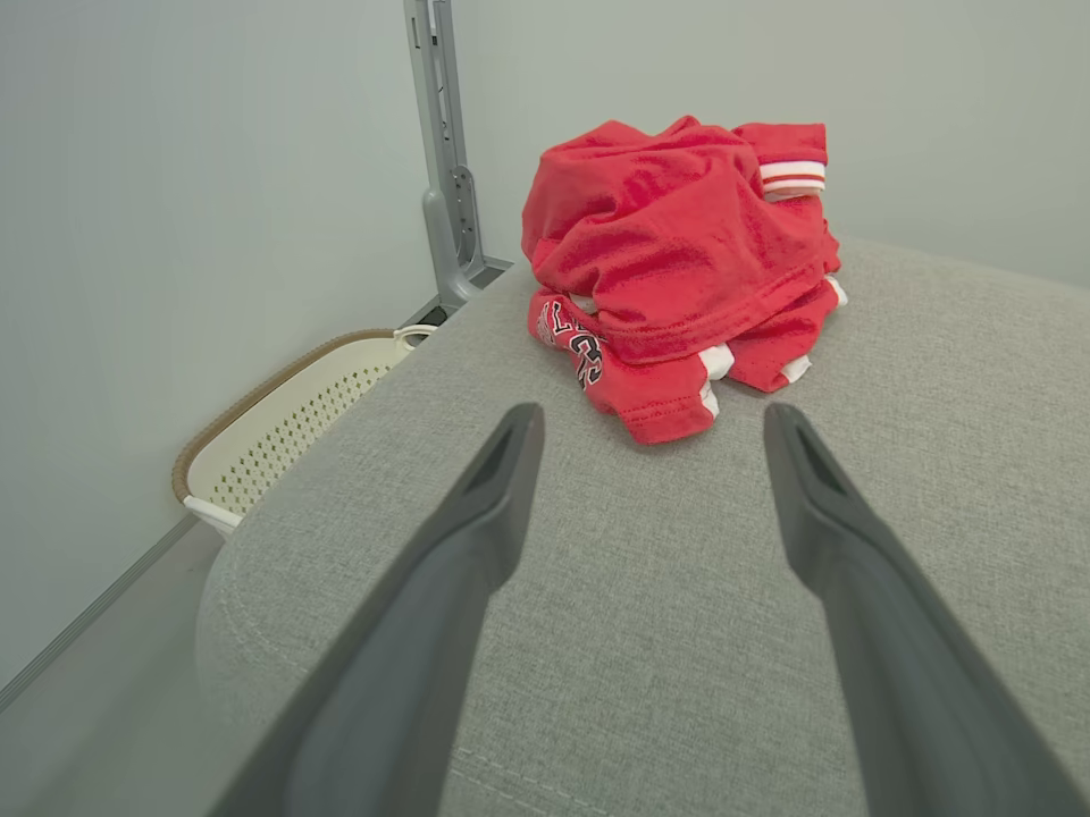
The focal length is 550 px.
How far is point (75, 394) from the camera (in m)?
0.430
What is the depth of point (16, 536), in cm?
40.7
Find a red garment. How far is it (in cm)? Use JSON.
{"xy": [661, 239], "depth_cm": 27.9}
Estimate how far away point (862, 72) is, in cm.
66.9
